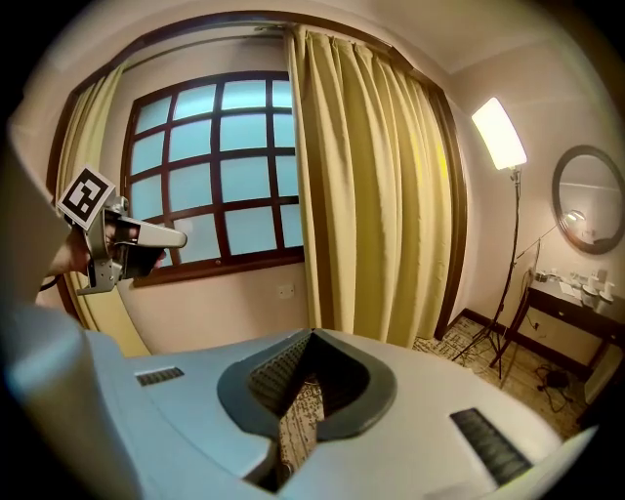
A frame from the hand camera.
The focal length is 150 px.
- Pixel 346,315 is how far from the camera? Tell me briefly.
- Depth: 68.3 centimetres.
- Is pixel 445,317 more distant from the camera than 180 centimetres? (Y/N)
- N
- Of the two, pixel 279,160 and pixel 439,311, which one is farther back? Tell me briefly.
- Pixel 439,311, by depth.
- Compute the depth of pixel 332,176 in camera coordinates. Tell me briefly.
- Its depth is about 55.4 centimetres.
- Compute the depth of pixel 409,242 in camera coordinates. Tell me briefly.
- I'd say 80.0 centimetres.
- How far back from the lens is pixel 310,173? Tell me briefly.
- Pixel 310,173 sits about 56.4 centimetres away.
